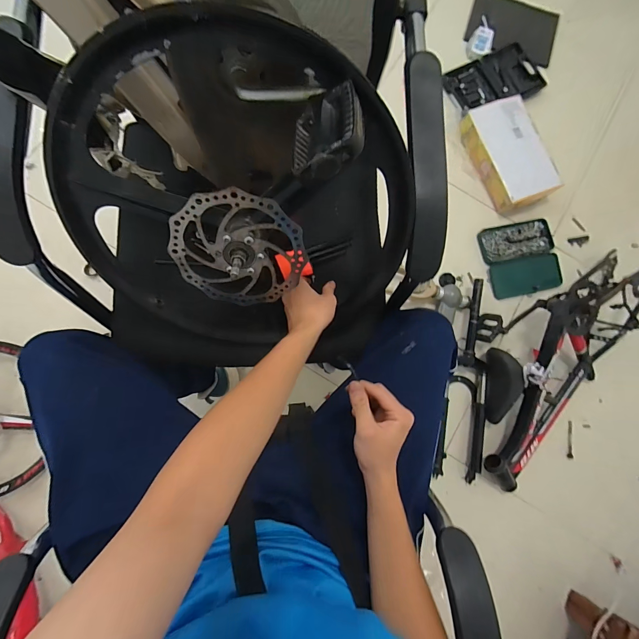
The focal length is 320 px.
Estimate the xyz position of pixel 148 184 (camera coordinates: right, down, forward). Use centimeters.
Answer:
(-27.5, -21.8, 51.9)

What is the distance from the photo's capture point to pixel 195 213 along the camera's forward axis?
0.33 meters

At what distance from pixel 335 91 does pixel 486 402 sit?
0.97 m

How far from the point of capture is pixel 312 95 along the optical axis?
310 millimetres

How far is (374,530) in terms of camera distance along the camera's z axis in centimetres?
38.3

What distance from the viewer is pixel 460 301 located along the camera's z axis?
100.4 centimetres

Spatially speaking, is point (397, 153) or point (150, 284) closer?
point (397, 153)

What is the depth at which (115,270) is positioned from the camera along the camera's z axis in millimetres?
442

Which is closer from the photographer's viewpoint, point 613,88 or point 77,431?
point 77,431

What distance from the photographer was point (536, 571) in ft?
3.21

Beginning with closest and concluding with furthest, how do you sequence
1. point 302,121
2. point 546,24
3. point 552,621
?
point 302,121 → point 552,621 → point 546,24

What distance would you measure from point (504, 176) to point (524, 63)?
18.77 inches

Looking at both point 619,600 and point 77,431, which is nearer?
point 77,431

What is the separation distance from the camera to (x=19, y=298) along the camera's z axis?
3.461 feet

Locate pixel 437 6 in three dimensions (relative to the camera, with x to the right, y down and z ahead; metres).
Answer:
(0.438, -1.163, 1.199)

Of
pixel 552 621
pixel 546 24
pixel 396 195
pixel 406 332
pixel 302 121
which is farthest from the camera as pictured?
pixel 546 24

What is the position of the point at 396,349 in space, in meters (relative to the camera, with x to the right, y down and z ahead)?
(0.114, 0.044, 0.480)

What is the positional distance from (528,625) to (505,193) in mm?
1293

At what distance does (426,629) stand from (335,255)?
1.654ft

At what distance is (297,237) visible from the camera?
36.0 centimetres

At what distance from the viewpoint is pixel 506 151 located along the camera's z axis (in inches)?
41.17

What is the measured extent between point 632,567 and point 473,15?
75.80 inches

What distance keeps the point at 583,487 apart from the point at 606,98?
1.38 m
